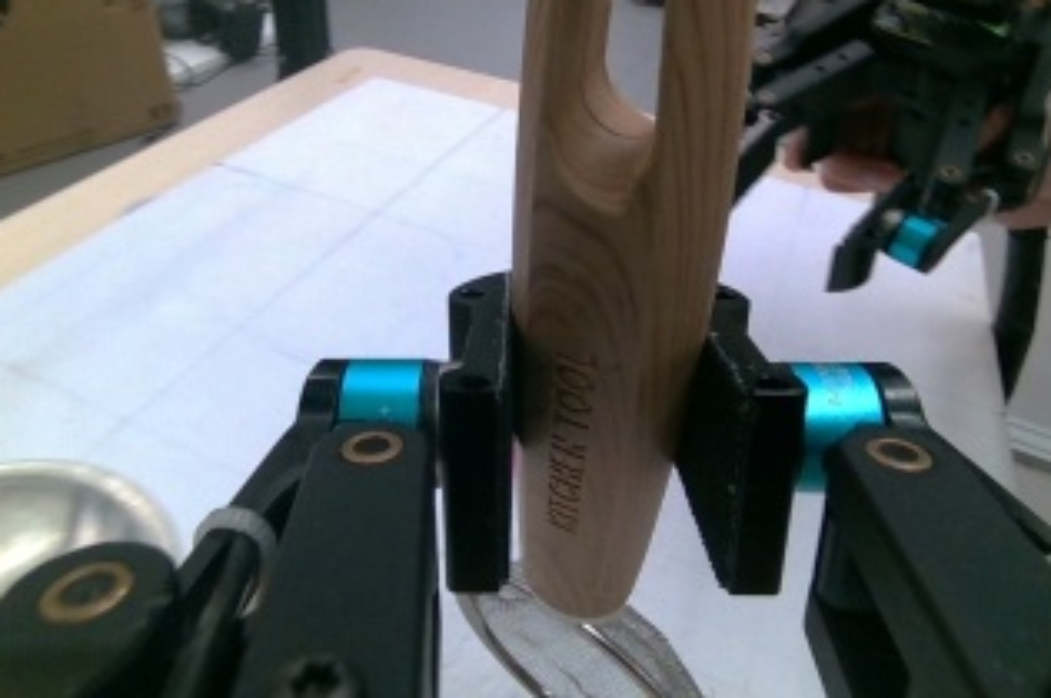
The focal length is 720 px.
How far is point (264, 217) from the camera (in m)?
0.453
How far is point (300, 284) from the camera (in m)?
0.404
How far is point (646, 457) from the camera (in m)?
0.095
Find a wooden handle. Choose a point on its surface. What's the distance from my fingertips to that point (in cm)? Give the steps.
Where the fingertips would meet: pixel (584, 347), depth ≈ 11.4 cm
Wooden handle: pixel (623, 174), depth ≈ 7.9 cm
Ahead = object depth − fingertip depth = 7.9 − 11.4 = -3.5 cm
Right of the fingertips ≈ 0.1 cm
Down from the fingertips ≈ -2.1 cm
Distance = √(ahead² + right² + down²) = √((-3.5)² + 0.1² + (-2.1)²) = 4.1 cm
